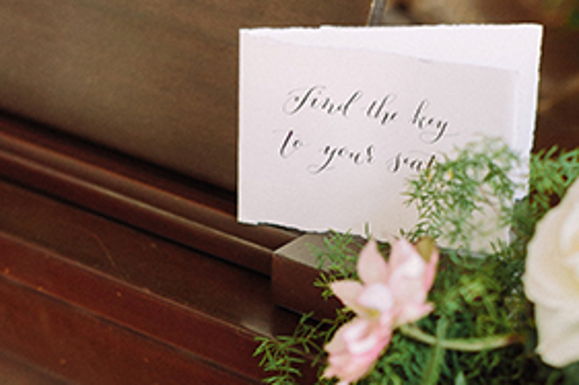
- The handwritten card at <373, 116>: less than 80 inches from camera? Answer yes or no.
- Yes.
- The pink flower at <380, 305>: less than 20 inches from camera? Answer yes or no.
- No.
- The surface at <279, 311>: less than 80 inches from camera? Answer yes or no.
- Yes.
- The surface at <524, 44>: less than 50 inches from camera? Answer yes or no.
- Yes.
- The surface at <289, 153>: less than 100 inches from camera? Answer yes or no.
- Yes.
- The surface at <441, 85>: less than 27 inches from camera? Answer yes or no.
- No.
